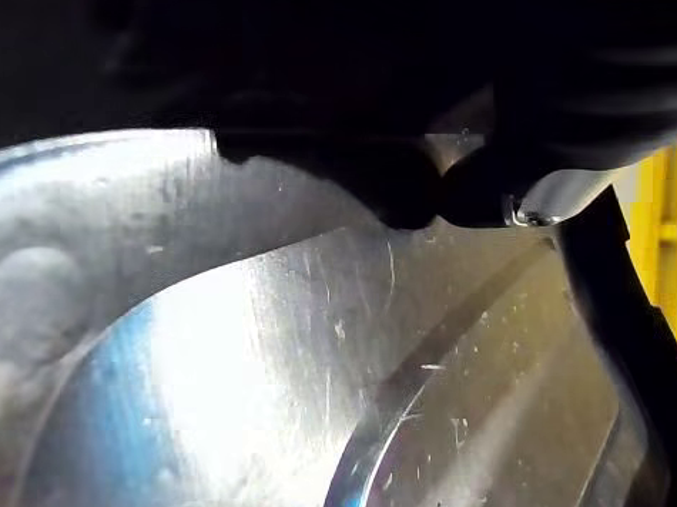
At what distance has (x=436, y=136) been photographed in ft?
0.388

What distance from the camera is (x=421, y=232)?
0.388ft

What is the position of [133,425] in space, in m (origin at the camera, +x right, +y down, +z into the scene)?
(-0.030, 0.025, 0.063)

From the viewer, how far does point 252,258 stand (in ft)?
0.260

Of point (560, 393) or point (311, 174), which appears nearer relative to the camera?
point (311, 174)

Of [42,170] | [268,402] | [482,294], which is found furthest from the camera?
[482,294]

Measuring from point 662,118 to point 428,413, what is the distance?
92 mm

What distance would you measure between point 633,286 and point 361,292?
11.9cm

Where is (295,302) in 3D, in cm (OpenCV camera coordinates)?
(-0.9, 1.0, 8.9)

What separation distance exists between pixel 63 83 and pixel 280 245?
0.043 m

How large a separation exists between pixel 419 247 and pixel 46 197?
8.7cm

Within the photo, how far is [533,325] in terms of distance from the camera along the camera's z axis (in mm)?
154

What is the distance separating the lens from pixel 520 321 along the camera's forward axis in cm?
15.1

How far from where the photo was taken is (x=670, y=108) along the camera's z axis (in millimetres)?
65

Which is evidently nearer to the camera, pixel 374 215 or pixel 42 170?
pixel 42 170

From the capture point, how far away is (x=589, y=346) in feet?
0.539

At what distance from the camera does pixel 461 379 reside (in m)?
0.135

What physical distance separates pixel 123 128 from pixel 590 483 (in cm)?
19.3

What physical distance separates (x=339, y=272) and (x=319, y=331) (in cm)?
1.4

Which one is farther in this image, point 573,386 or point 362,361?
point 573,386

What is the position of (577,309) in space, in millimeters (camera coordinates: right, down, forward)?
(90, 21, 162)

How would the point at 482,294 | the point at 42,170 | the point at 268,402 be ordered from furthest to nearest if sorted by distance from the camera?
1. the point at 482,294
2. the point at 268,402
3. the point at 42,170

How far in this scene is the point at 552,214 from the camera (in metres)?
0.097
